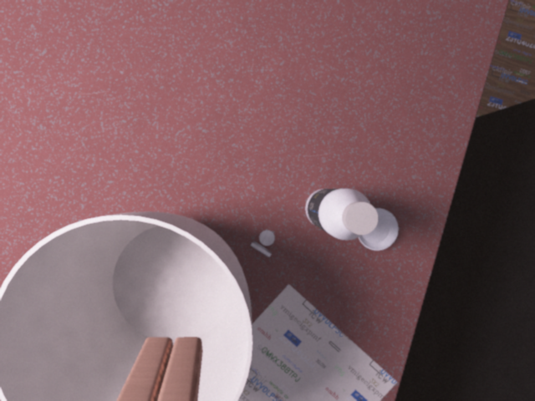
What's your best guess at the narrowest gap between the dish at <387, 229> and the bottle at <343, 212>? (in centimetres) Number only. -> 1.9
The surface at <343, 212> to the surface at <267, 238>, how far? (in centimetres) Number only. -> 16.2
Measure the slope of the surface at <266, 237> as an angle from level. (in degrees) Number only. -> 0
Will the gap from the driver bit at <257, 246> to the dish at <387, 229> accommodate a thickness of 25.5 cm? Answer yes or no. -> no
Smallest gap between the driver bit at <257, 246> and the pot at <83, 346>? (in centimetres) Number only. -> 2.9
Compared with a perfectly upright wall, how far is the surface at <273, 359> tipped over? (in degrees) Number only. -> 90
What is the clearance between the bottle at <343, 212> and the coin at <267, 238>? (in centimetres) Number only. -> 5.2
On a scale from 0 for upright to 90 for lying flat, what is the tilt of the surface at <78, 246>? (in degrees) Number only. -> 5
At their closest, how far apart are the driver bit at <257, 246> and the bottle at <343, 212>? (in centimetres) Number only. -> 6.7
